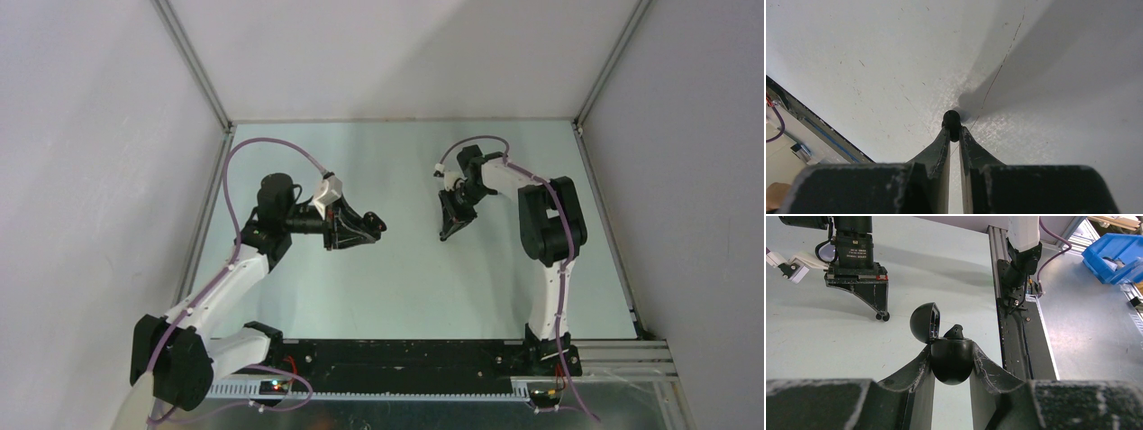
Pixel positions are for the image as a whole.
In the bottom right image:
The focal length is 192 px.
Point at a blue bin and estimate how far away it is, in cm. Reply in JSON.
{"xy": [1117, 256], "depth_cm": 78.1}
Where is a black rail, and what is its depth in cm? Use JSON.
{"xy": [1015, 328], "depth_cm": 47.9}
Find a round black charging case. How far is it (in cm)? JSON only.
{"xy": [952, 364], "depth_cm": 11.2}
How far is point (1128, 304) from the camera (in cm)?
65.1
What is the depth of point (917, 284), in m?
0.494
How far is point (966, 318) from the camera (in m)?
0.468
